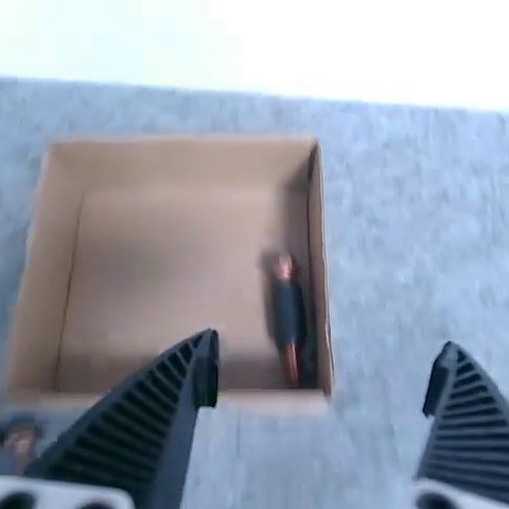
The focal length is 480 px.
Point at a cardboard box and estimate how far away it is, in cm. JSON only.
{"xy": [157, 232], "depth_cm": 30.9}
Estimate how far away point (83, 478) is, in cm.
7.8
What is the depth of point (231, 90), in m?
0.347
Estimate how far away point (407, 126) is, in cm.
32.8
